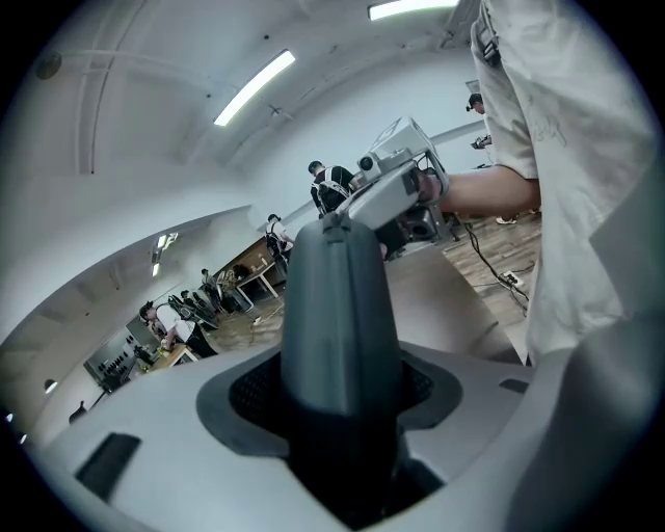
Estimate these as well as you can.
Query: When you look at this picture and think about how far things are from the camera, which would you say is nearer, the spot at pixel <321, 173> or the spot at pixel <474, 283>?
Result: spot at pixel <474, 283>
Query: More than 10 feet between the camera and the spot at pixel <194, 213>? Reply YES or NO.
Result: NO
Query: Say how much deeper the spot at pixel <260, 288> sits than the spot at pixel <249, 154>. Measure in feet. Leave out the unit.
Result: 6.5
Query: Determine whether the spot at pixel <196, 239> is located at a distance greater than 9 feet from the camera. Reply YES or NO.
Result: YES
